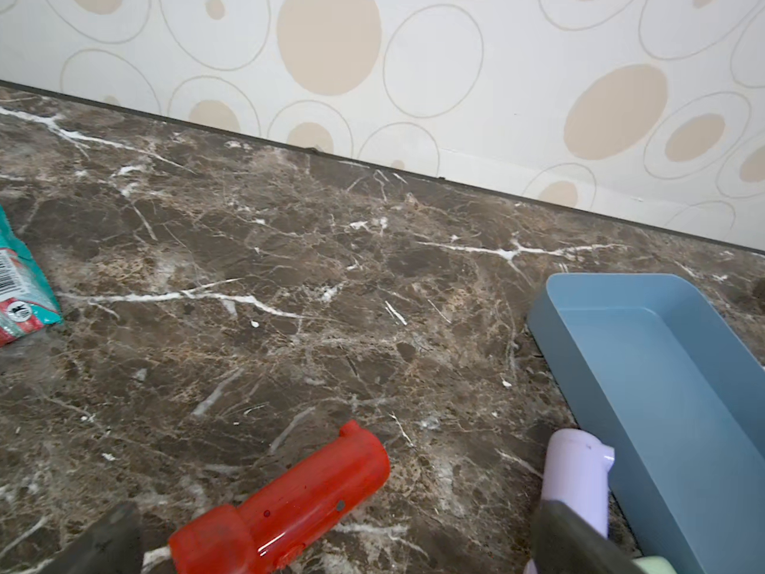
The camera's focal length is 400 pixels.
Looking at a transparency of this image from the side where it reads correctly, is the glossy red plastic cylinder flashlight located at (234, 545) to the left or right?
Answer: left
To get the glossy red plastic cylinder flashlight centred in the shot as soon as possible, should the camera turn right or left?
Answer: left
